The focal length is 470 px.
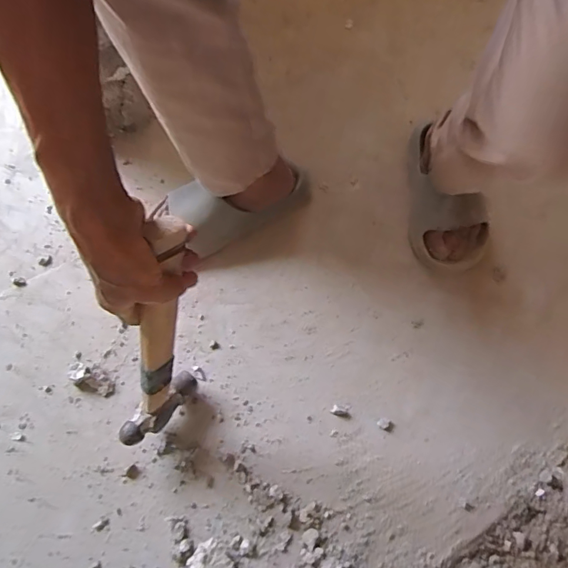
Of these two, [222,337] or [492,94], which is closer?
[492,94]

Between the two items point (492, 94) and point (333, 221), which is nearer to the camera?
point (492, 94)

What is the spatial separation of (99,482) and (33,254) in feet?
1.150

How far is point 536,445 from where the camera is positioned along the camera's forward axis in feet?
1.963

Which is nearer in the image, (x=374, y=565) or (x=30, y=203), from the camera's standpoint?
(x=374, y=565)

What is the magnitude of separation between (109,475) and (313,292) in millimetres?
357

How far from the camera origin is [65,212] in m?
0.319

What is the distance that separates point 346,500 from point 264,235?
387 millimetres

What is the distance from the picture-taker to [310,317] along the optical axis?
0.673 metres

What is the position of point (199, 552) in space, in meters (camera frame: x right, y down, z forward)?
(-0.093, 0.295, 0.521)

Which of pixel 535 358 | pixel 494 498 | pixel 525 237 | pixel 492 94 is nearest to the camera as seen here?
pixel 492 94

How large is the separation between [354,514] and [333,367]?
0.586ft

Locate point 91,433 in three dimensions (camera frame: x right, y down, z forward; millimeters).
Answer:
(-242, 187, 591)

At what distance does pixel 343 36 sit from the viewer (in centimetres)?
95.8

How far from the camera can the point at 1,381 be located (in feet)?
2.019

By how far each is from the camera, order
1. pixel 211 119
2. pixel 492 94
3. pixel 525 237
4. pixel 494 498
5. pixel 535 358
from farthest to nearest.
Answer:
pixel 525 237, pixel 535 358, pixel 494 498, pixel 211 119, pixel 492 94

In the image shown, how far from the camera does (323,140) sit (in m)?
0.816

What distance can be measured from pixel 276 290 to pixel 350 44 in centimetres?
58.1

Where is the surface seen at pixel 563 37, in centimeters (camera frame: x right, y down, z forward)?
(18.3, -16.2, 30.8)

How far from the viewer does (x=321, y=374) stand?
0.637 meters

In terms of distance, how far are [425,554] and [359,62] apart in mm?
838

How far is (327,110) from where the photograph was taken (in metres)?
0.848

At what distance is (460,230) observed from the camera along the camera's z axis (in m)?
0.704
